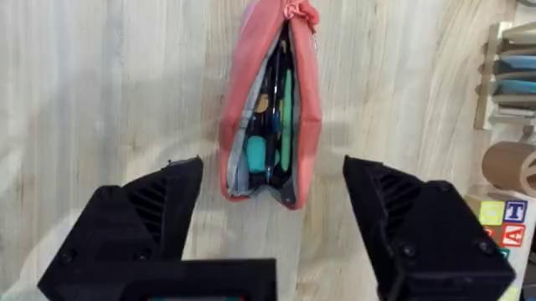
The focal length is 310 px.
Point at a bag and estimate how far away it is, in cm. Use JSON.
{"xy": [270, 124], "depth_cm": 33.2}
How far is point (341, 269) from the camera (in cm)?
39.8
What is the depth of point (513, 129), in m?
0.39
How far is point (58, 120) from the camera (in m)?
0.35
